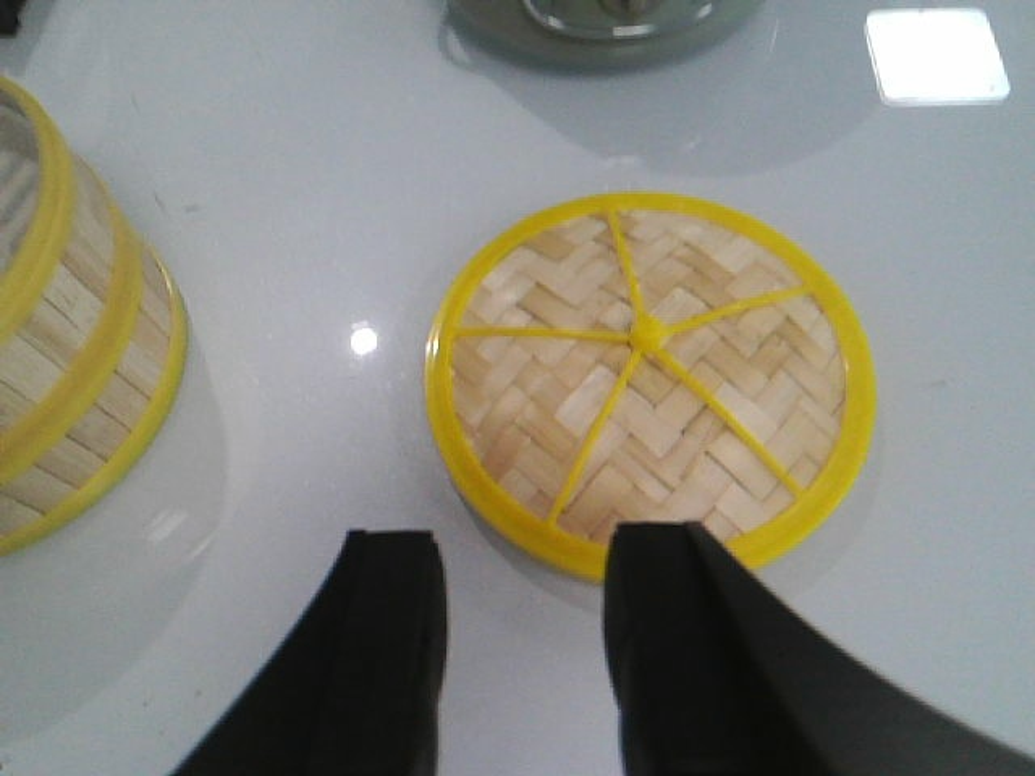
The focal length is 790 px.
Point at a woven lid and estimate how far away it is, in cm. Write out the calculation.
Location: (644, 359)
Edge pixels: (429, 400), (871, 364)
Apparent span = √((871 − 429)² + (400 − 364)²) = 443 px
Actual span ≈ 21.7 cm
Distance from the camera = focal length × actual span / apparent span = 790 × 21.7 / 443 = 38.7 cm
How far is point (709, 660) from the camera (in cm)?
8.6
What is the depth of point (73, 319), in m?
0.342
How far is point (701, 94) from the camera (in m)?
0.507
